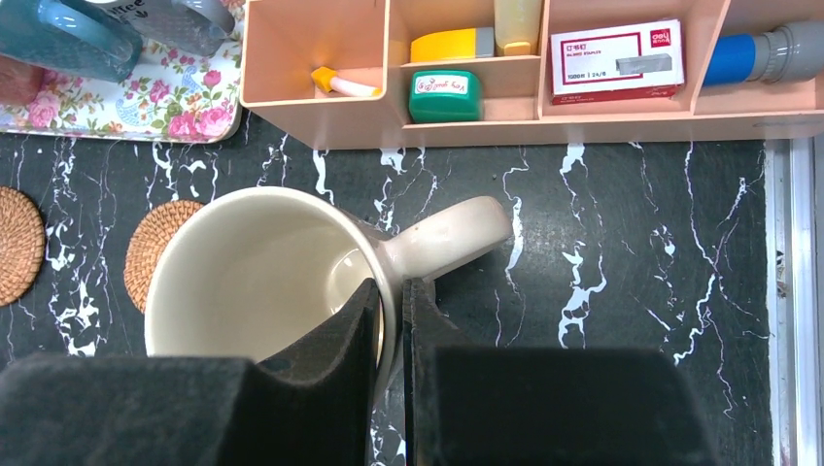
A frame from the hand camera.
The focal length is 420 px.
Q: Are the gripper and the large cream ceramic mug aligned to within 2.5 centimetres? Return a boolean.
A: false
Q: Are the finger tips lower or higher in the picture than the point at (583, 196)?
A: lower
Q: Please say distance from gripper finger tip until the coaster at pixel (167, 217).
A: approximately 26.3 centimetres
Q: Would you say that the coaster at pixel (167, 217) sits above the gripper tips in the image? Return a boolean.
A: true
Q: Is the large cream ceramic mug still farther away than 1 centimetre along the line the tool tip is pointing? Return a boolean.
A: true
